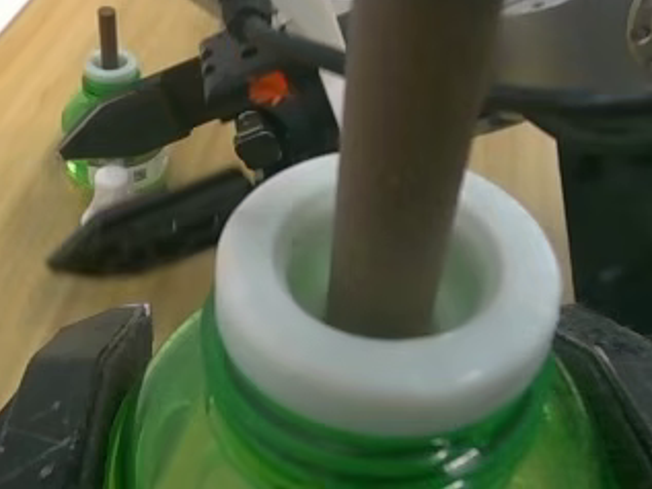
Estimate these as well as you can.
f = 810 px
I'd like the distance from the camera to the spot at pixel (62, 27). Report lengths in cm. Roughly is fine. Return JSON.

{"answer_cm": 43}

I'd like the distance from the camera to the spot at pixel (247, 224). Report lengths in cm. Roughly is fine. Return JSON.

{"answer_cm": 7}

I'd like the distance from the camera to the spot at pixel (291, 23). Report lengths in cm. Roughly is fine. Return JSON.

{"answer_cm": 23}

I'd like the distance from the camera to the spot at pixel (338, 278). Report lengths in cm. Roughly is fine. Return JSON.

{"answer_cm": 6}

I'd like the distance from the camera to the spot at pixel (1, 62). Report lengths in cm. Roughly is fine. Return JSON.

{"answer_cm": 40}

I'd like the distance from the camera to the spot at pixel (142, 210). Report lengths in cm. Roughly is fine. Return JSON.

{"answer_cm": 29}

